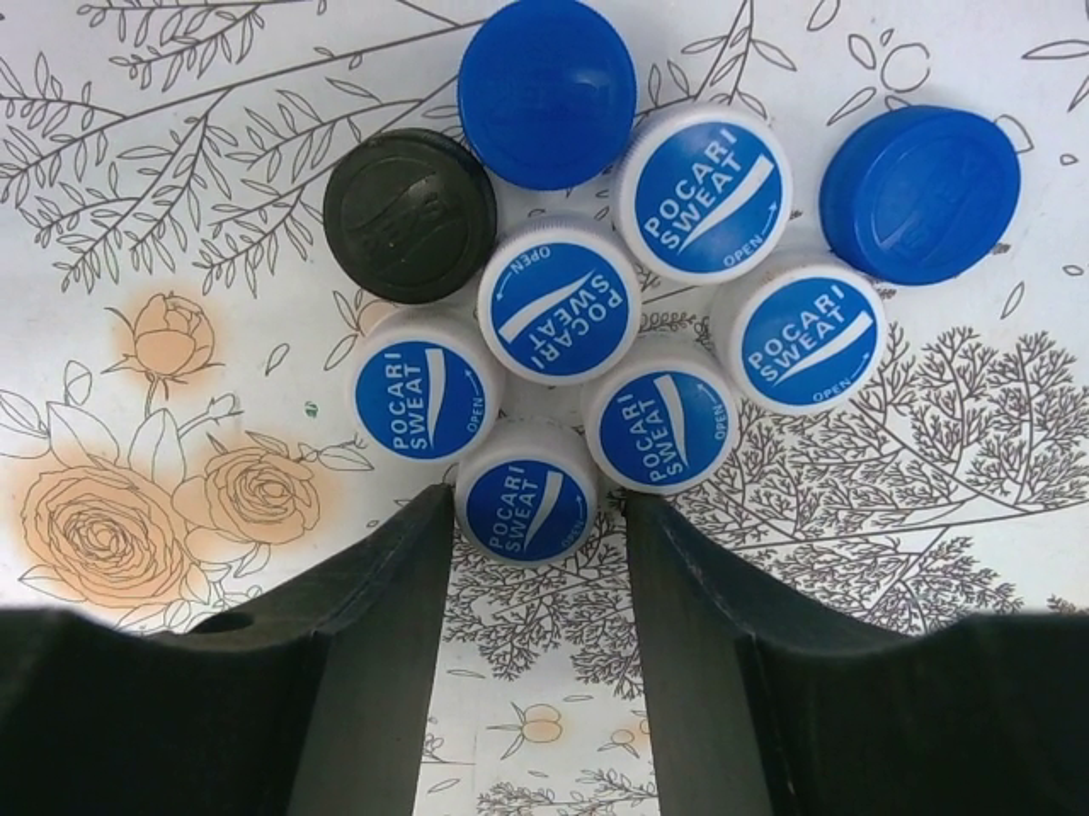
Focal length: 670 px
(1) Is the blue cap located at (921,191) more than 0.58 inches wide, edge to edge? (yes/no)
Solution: Yes
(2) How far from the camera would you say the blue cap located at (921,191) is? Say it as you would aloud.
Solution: Four inches
